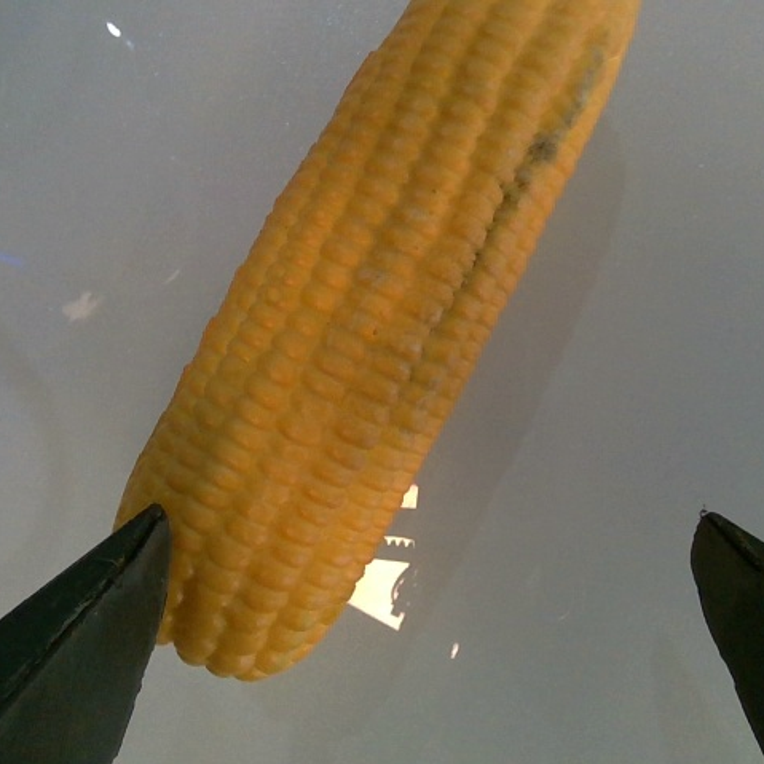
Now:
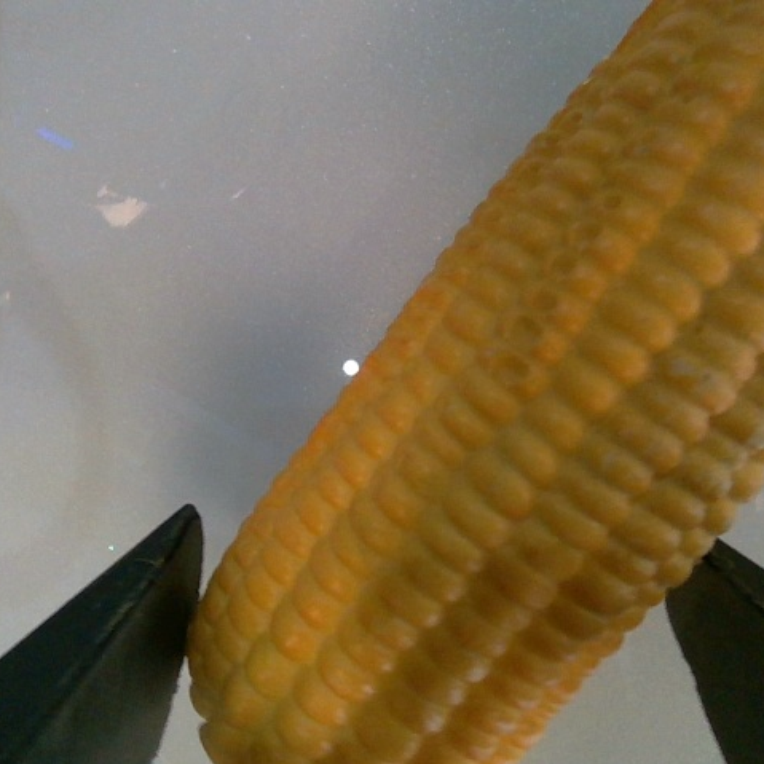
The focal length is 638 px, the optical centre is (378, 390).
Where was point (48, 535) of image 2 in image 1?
[27, 544]
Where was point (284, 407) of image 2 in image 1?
hidden
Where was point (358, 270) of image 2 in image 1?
hidden
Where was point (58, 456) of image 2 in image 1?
[29, 477]
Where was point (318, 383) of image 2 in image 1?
hidden
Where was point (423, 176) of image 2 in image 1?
hidden
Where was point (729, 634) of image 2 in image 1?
on the gripper
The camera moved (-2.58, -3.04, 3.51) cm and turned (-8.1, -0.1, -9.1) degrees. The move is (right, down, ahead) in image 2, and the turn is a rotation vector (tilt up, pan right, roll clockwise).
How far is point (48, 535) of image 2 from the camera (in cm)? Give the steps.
Same point in image 1: (27, 544)
Lens distortion: small
Without the rotation = (27, 544) rotated by (8.1, 0.1, 9.1) degrees = (22, 396)
Shift in y = 396 - 535 = -139 px
Pixels from centre = 396 - 390 = 6 px
Depth = (focal length · move down - pixels from centre · move ahead) / shift = (638 · (-3.04) - 6 · 3.51) / (-139) = (-1939.52 - 21.06) / (-139) = -1960.58 / (-139) = 14.1 cm
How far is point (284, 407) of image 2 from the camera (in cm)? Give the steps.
Same point in image 1: hidden, so can't triangulate
Depth by eye ≈ 12.9 cm
